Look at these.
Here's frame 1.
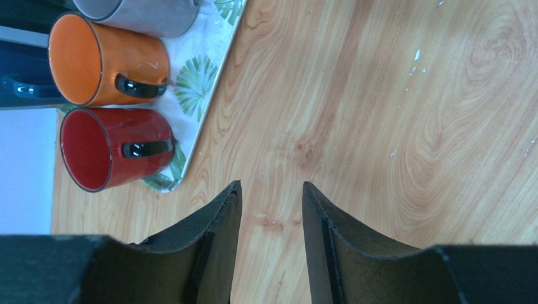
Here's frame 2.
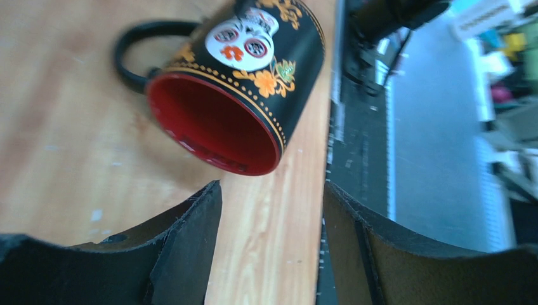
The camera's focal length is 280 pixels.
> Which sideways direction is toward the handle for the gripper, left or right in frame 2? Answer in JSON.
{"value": "left"}
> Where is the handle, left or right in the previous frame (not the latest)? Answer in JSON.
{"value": "left"}
